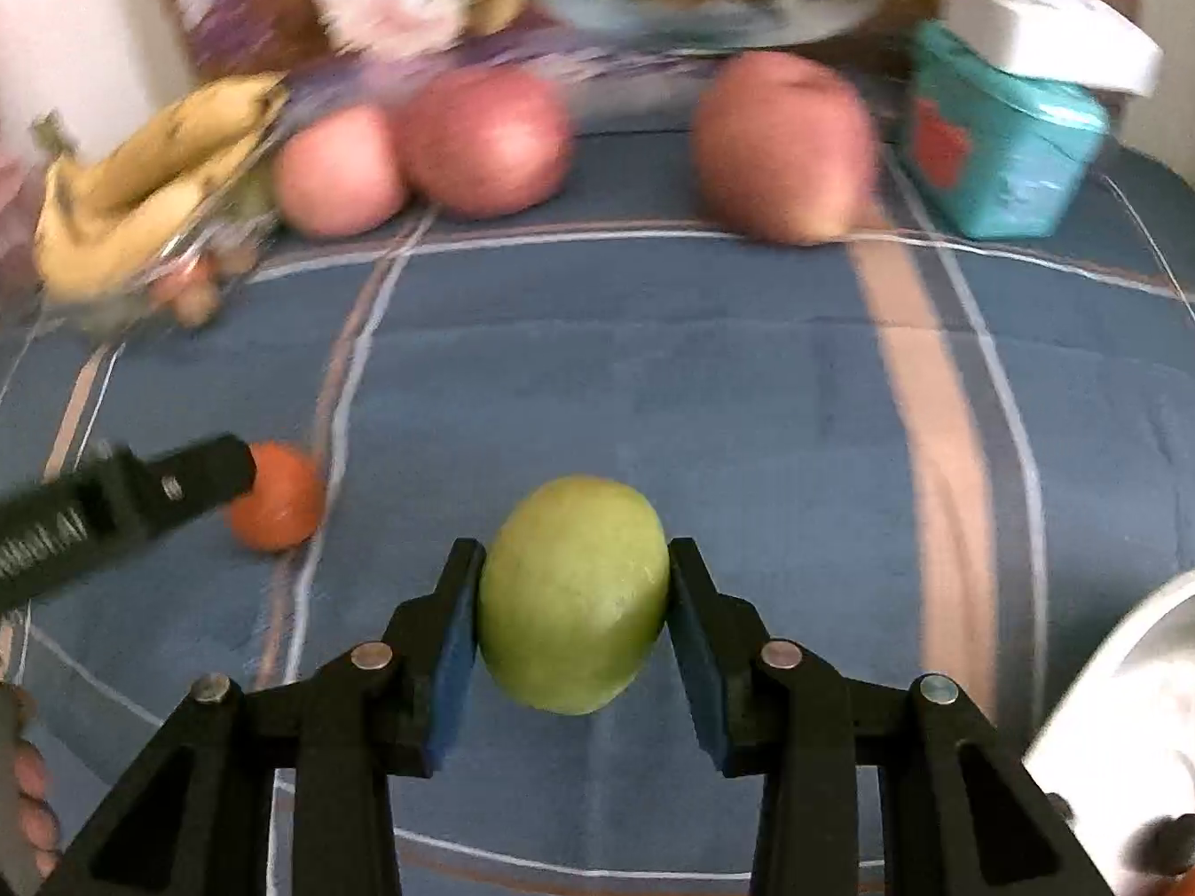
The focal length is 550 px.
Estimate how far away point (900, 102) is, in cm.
21.8
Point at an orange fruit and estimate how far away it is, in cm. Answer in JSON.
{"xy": [279, 497], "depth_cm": 15.4}
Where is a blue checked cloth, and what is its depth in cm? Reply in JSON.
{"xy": [660, 381], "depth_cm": 17.6}
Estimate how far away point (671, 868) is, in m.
0.103
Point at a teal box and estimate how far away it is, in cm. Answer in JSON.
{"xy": [1002, 151], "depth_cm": 15.2}
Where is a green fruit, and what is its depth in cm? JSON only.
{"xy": [574, 594], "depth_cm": 9.5}
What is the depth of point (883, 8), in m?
0.181
